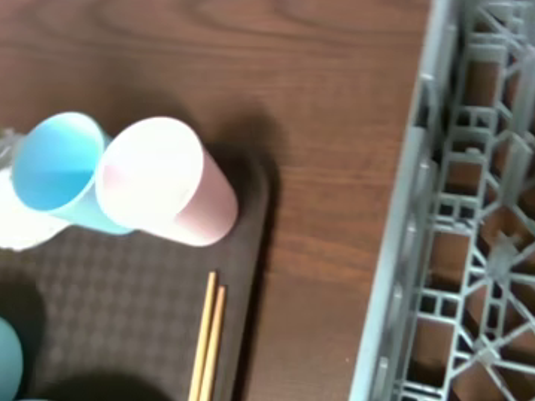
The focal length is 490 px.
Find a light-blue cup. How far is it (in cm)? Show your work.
Pixel: (61, 148)
Endpoints: (50, 118), (77, 225)
Size in pixels = sqrt((77 - 50)^2 + (225 - 118)^2) = 110 px
Physical size: about 7.9 cm
Depth = focal length * physical size / size in pixels = 490 * 7.9 / 110 = 35.2 cm
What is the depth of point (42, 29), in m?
0.498
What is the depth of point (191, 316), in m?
0.371
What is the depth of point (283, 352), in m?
0.348
